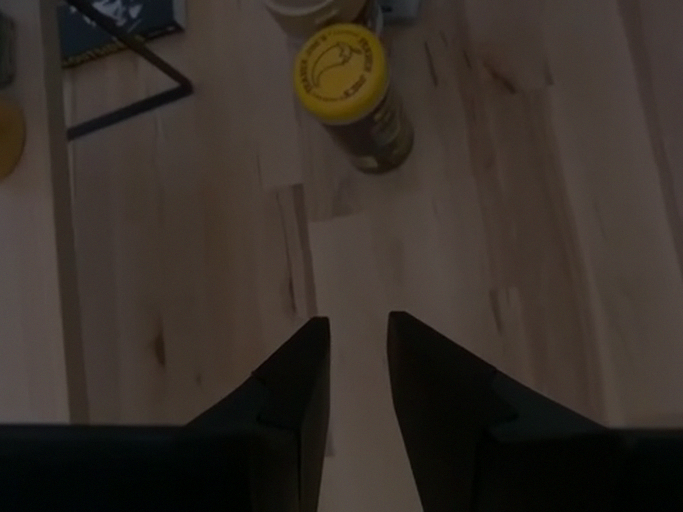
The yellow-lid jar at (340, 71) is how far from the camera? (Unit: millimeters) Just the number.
227
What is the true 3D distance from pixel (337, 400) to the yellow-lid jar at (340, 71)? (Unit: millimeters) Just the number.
211
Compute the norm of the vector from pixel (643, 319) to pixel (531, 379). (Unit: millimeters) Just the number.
72
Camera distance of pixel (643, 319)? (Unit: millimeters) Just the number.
276
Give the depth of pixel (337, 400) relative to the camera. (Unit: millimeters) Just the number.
318
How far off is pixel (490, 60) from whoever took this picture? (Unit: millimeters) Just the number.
318
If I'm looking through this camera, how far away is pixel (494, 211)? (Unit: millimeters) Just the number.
306
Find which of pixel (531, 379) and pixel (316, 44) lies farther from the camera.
pixel (531, 379)
